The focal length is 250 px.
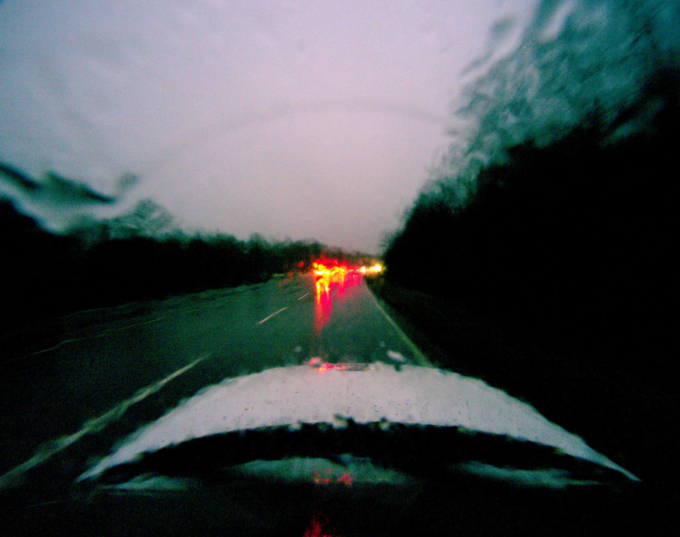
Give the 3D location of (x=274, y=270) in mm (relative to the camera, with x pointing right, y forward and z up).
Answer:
(-9871, 35585, -536)

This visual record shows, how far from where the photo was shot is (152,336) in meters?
6.15

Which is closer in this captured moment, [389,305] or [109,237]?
[389,305]

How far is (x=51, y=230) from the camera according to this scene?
17.7 m

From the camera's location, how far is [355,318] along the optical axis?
812 centimetres

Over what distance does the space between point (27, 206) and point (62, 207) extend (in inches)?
59.5

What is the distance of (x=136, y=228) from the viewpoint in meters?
27.8

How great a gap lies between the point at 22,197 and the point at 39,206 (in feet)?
2.66

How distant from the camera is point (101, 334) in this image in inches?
247

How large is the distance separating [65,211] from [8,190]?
250 centimetres

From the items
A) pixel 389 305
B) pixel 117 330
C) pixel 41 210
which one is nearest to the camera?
pixel 117 330

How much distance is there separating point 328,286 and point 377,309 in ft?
84.5

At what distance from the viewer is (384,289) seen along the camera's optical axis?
18.2m

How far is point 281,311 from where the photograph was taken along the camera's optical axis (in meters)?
9.60

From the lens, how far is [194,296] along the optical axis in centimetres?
1596

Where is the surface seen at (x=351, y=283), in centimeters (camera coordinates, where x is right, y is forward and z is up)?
(135, 4727, -296)

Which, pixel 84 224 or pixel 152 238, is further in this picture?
pixel 152 238

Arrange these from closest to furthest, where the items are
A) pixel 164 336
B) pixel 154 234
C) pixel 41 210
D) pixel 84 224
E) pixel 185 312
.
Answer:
1. pixel 164 336
2. pixel 185 312
3. pixel 41 210
4. pixel 84 224
5. pixel 154 234

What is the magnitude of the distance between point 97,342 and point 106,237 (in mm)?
25346

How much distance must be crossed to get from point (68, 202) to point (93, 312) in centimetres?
1338

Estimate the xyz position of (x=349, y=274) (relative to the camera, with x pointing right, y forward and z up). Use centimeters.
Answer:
(94, 4725, -137)

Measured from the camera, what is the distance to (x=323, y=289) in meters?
35.3

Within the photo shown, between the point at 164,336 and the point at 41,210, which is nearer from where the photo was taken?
the point at 164,336
